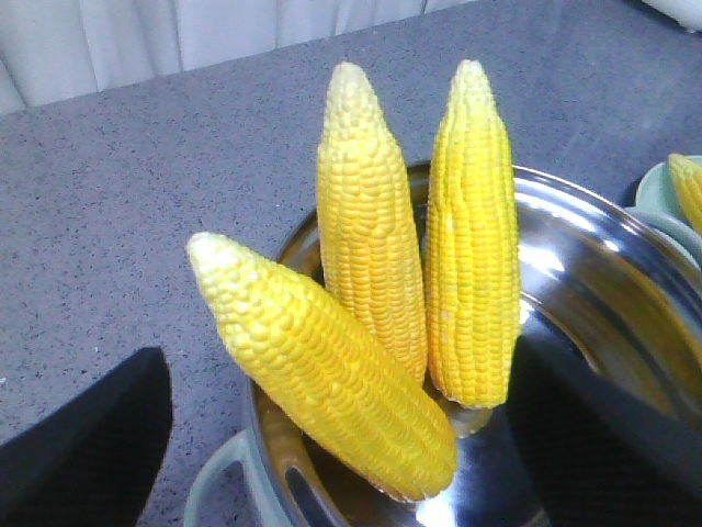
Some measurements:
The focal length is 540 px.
shallower of the pot at 612,295 and the corn at 320,365:
The corn.
